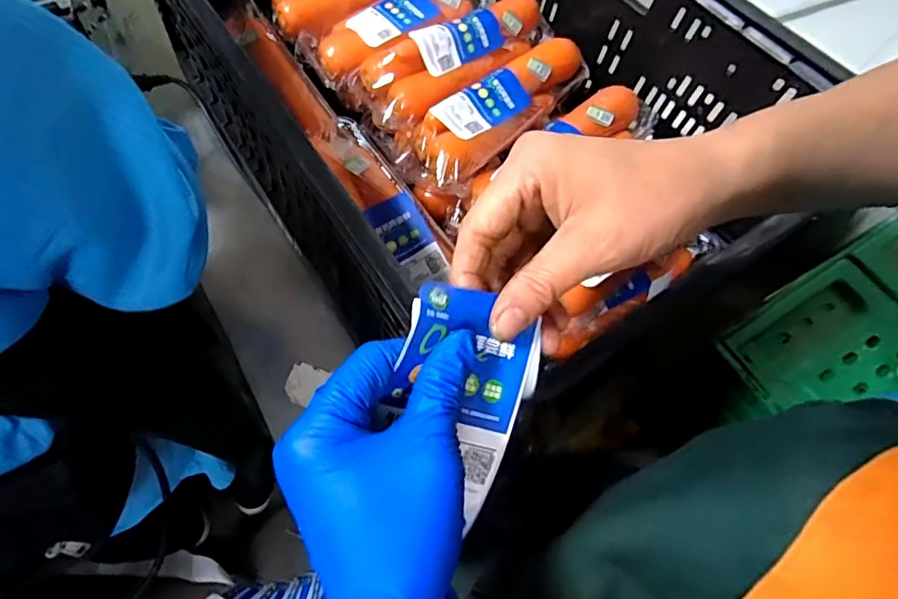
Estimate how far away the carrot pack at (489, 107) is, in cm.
56.3
